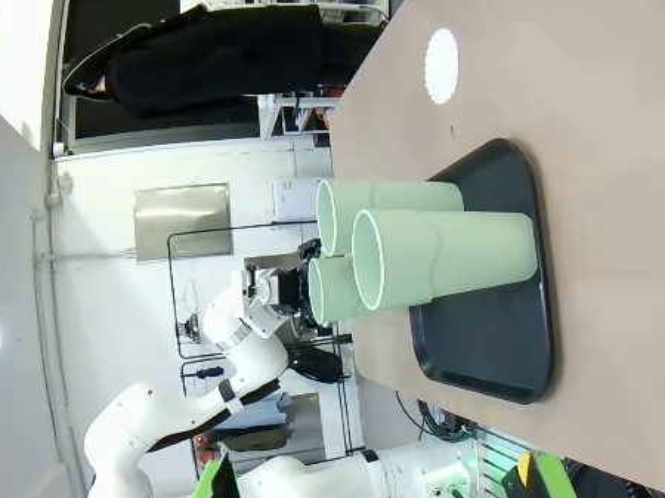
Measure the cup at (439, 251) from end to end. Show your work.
True span ≈ 16.9 cm
Edge pixels: (353, 262), (533, 240)
Apparent span = √((533 - 353)² + (262 - 240)²) = 181 px
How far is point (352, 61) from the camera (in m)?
2.28
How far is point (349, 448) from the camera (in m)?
4.53
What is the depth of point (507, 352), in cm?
55.7
